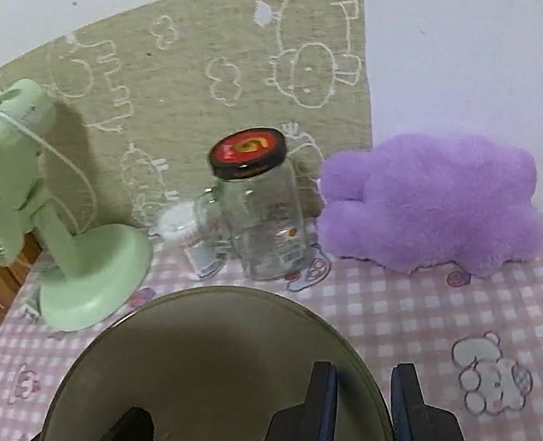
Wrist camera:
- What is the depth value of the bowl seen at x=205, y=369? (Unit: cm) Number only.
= 14.2
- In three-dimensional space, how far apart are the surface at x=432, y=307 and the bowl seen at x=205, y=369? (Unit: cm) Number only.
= 27.1
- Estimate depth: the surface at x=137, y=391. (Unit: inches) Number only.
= 5.5
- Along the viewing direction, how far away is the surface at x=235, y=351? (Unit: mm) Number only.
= 137
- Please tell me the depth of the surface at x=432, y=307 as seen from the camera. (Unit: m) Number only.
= 0.350
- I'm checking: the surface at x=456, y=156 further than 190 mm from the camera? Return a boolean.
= True
